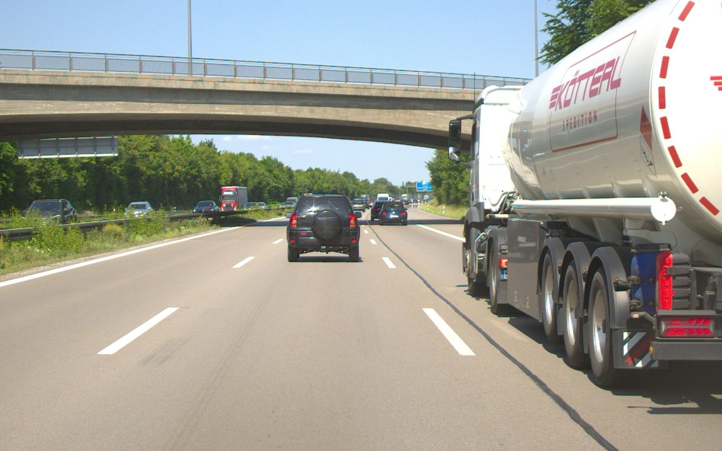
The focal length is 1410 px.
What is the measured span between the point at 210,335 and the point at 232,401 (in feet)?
17.5

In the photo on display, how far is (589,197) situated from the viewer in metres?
13.4

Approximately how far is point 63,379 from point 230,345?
3076 mm

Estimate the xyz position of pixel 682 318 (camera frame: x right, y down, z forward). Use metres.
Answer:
(2.15, 0.61, 9.44)

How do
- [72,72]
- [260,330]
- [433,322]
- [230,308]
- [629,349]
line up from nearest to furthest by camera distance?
[629,349] < [260,330] < [433,322] < [230,308] < [72,72]

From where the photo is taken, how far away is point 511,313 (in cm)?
1768

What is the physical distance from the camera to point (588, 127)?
12.5 m

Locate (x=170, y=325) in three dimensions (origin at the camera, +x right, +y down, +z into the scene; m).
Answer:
(-2.32, 1.21, 17.13)

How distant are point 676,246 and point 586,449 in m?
1.76

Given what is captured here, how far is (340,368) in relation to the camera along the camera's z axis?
12.8 metres

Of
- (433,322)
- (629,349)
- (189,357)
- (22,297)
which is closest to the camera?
(629,349)

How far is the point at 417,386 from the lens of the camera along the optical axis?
11.6 metres

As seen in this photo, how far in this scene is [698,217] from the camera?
8.78 meters

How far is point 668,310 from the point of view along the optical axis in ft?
31.2

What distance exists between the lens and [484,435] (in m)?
9.23

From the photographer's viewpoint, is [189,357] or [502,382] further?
[189,357]

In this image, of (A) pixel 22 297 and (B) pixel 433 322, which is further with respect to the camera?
(A) pixel 22 297

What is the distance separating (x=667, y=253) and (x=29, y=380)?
5347 millimetres

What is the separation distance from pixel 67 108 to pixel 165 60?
6181 millimetres

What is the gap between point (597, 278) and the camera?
1197 centimetres

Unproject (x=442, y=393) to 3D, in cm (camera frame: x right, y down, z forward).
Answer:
(65, 133, 1127)

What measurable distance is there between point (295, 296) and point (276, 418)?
1257 centimetres

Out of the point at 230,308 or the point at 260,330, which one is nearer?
the point at 260,330
